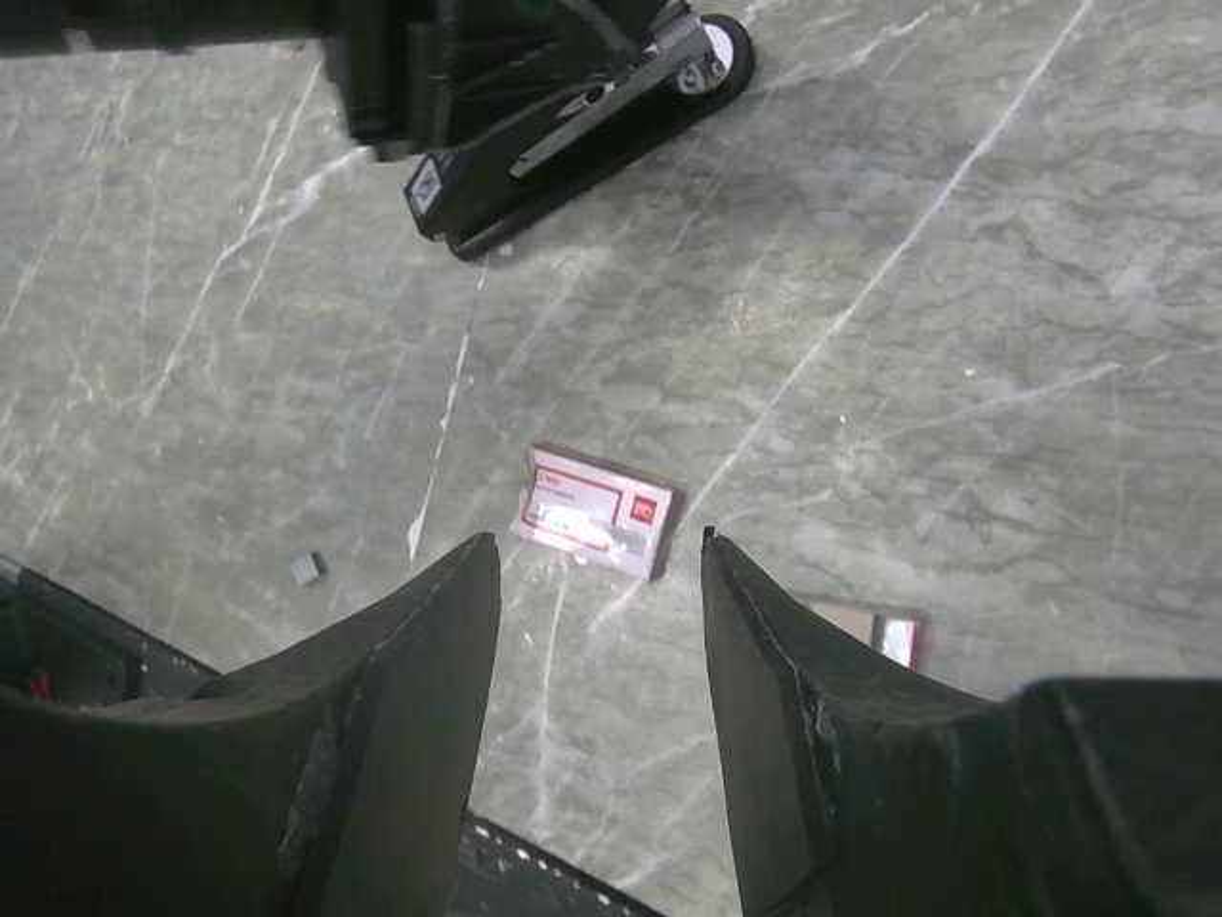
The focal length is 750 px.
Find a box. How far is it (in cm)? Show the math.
Position in the image: (598, 509)
Endpoints: (578, 558), (611, 464)
Span in pixels = √((611 − 578)² + (558 − 464)²) = 100 px
Actual span ≈ 4.2 cm
Distance = focal length × actual span / span in pixels = 750 × 4.2 / 100 = 31.5 cm
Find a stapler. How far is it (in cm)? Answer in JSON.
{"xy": [573, 134], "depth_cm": 29.4}
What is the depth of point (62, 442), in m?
0.45
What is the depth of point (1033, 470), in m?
0.27
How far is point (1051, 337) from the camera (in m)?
0.26
